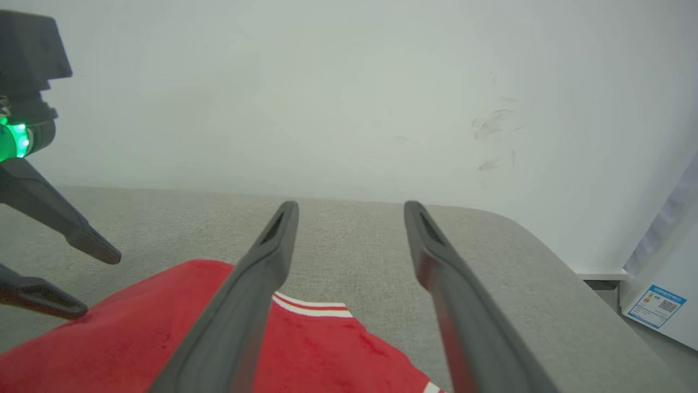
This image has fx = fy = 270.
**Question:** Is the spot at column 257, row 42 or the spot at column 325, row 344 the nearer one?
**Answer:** the spot at column 325, row 344

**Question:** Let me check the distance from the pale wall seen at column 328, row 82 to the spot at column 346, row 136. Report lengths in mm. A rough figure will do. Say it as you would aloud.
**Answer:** one hundred twelve millimetres

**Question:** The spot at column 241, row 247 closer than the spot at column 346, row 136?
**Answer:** yes

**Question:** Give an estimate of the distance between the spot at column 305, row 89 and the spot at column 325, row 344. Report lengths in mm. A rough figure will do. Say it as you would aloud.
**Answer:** four hundred sixty-five millimetres

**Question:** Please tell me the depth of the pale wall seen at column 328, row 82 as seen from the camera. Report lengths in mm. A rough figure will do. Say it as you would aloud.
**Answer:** five hundred twenty-three millimetres

